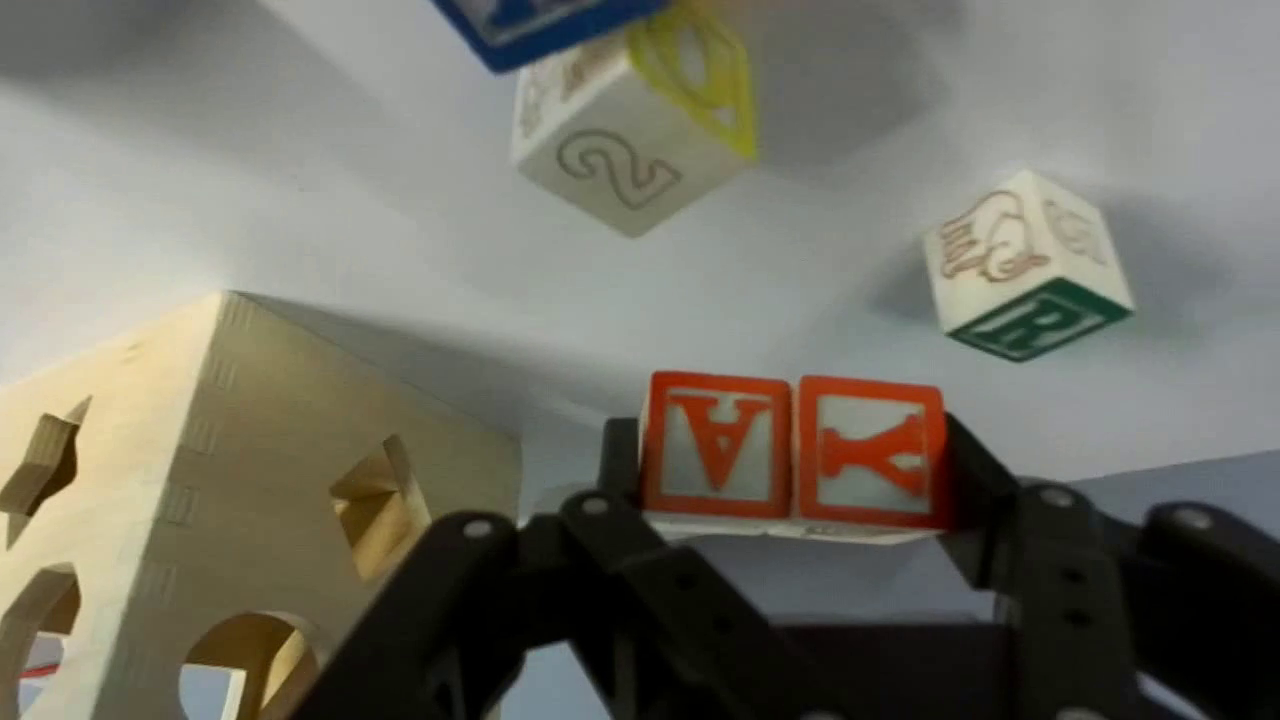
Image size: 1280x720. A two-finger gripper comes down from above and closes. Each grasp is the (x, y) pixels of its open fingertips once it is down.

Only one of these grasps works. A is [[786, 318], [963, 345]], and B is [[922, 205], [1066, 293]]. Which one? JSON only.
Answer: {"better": "B", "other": "misses"}

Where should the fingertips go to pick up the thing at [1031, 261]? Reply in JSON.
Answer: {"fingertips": [[874, 247], [1160, 227]]}

